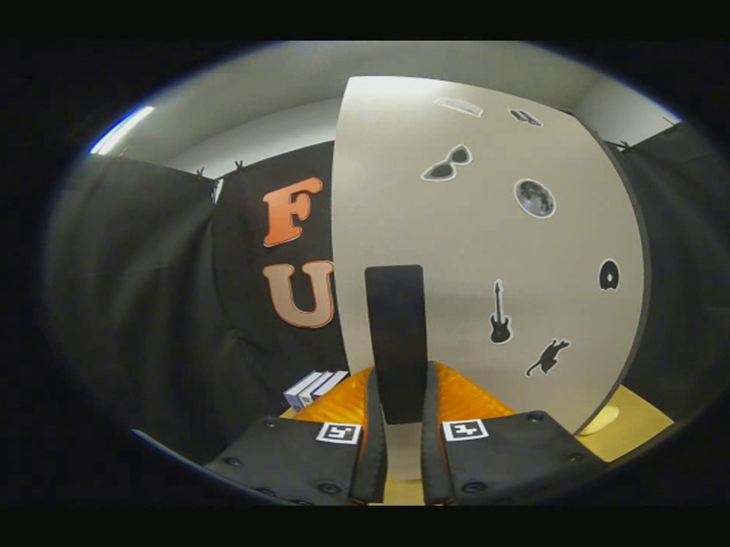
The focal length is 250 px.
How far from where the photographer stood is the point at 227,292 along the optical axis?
1.06m

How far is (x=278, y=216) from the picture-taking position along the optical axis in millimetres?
985

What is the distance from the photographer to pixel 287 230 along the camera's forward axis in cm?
96.8

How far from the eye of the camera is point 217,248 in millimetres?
1090

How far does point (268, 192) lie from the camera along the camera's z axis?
3.321ft

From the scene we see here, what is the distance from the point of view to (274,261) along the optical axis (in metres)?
0.99

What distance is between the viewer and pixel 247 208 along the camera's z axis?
1.05 meters

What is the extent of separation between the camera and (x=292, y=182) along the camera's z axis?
3.184 feet
